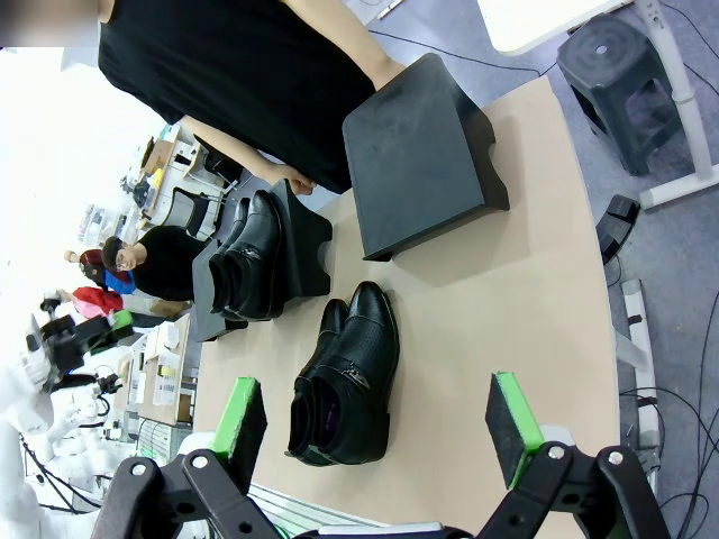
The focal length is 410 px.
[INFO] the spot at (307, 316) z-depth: 2.7 feet
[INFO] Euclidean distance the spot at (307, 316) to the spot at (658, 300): 3.4 feet
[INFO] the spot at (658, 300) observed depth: 3.3 feet
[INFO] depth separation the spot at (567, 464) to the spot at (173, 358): 6.7 feet
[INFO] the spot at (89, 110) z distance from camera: 14.4 feet
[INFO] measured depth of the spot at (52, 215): 12.6 feet
